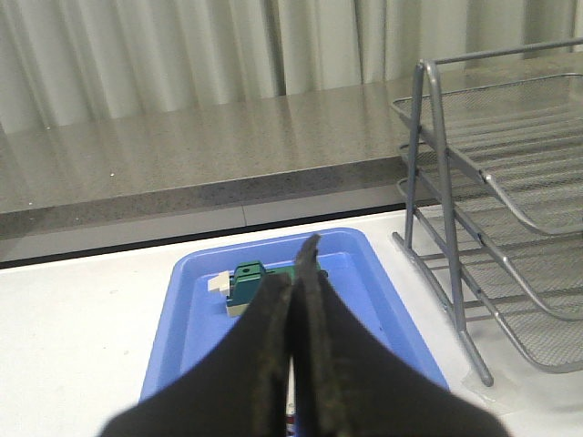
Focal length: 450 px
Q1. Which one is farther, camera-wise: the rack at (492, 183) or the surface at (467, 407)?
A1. The rack at (492, 183) is farther.

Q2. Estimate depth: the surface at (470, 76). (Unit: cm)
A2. Roughly 108.7cm.

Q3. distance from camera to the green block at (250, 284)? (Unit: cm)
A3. It's 50.6cm away.

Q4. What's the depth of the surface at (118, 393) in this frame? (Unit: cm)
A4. Maybe 44.5cm.

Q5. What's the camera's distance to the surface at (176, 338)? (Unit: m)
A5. Its depth is about 0.480m.

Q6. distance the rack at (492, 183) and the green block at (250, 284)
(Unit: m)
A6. Around 0.280m.

